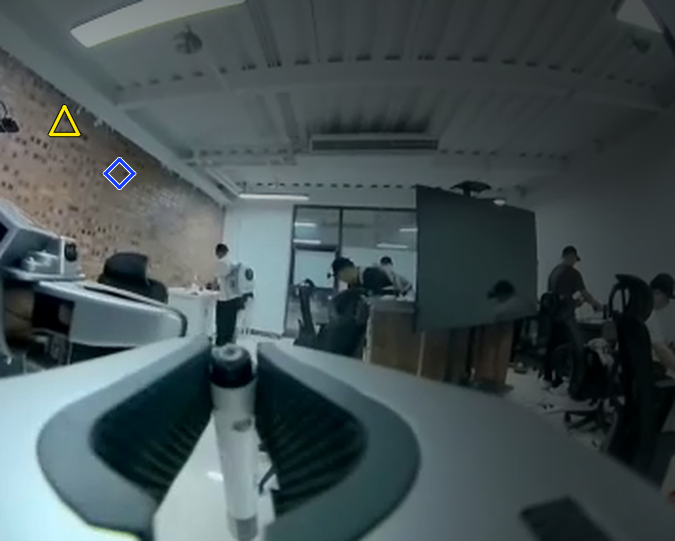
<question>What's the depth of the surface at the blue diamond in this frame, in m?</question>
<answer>2.22m</answer>
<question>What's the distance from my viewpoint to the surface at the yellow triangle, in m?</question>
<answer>1.38m</answer>
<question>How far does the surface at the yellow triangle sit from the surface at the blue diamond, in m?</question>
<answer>0.87m</answer>
